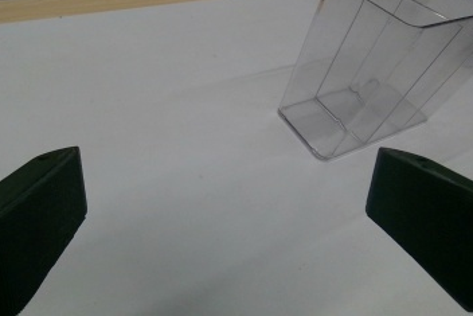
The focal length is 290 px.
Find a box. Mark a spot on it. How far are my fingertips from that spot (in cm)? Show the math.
Where the fingertips would meet: at (233, 159), depth ≈ 11.2 cm
Box: at (378, 74), depth ≈ 15.6 cm
Ahead = object depth − fingertip depth = 15.6 − 11.2 = 4.4 cm
Right of the fingertips ≈ 8.2 cm
Down from the fingertips ≈ -4.5 cm
Distance = √(ahead² + right² + down²) = √(4.4² + 8.2² + (-4.5)²) = 10.3 cm
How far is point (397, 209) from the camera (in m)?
0.084
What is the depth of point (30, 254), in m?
0.065
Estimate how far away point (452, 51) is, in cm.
16.6
